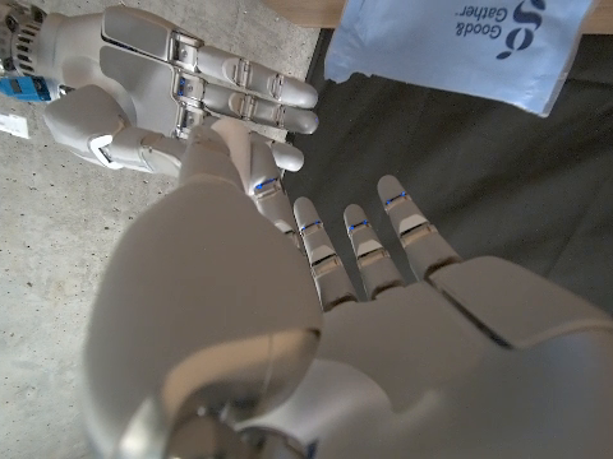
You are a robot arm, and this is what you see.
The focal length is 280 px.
[request] What distance separates the spot at (325, 101) from the camera? Report lengths in millimeters. Roughly is fine. Don't use digits.
[reply] Seven hundred twenty-one millimetres.
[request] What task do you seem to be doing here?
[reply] Possibly handling a Good & Gather package
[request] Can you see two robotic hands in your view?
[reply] Yes, two silvery-grey robotic hands are in view.
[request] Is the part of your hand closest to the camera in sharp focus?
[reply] No, the closest part of my hand looks soft and blurry.
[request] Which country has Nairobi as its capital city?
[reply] Kenya
